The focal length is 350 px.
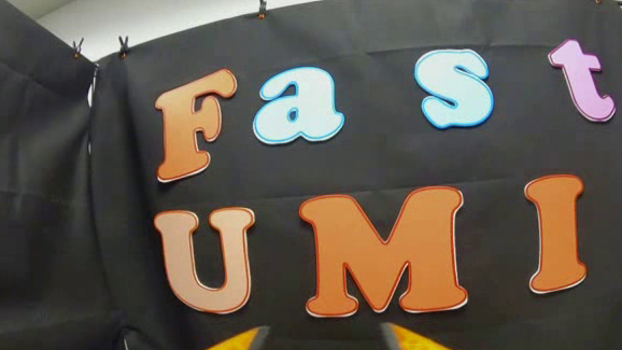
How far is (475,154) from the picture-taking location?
28.32 inches

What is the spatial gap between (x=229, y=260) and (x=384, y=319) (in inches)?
16.03

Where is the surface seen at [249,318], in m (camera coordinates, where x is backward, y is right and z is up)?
(-0.774, -0.154, -0.401)

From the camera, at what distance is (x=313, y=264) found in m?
0.763

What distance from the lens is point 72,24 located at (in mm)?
1647

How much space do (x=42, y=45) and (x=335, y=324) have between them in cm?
124.5

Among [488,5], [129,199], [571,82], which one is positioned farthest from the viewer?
[129,199]

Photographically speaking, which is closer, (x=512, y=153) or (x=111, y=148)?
(x=512, y=153)

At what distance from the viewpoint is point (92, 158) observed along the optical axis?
97.5 centimetres

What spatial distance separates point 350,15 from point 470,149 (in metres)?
0.554

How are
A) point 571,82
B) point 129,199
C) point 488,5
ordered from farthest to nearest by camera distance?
point 129,199, point 488,5, point 571,82

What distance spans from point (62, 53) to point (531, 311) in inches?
62.96

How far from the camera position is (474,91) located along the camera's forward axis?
75.1 centimetres

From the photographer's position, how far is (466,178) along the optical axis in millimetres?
712

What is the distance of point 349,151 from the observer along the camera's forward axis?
80.3 centimetres

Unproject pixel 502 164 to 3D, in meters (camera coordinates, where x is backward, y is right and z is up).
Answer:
(-0.697, 0.434, 0.029)

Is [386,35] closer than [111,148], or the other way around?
[386,35]

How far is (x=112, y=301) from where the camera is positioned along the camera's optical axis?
2.906 ft

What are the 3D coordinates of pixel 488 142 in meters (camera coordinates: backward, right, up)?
(-0.717, 0.408, 0.086)

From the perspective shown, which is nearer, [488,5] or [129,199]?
[488,5]

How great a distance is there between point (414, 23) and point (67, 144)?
1118 mm

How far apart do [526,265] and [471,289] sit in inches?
5.60

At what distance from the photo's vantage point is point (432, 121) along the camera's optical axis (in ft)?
2.505
